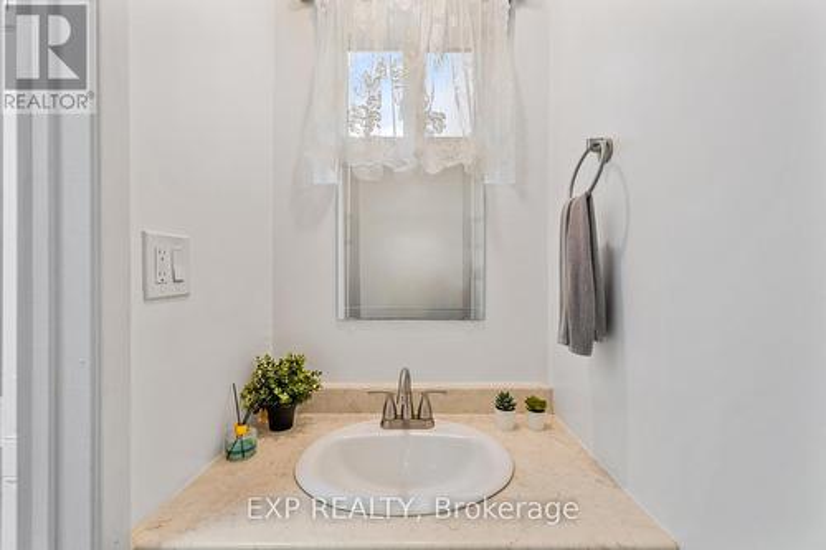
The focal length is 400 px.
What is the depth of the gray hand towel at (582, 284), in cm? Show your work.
Opposite edges: (585, 192), (583, 355)
Actual size ≈ 37.9 cm
Size in the image = sqrt((585 - 583)^2 + (355 - 192)^2) = 163 px
Depth = focal length * actual size / size in the image = 400 * 37.9 / 163 = 93.0 cm
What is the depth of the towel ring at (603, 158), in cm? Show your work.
Opposite edges: (598, 137), (572, 198)
Actual size ≈ 16.1 cm
Size in the image = sqrt((598 - 572)^2 + (198 - 137)^2) = 66 px
Depth = focal length * actual size / size in the image = 400 * 16.1 / 66 = 97.6 cm
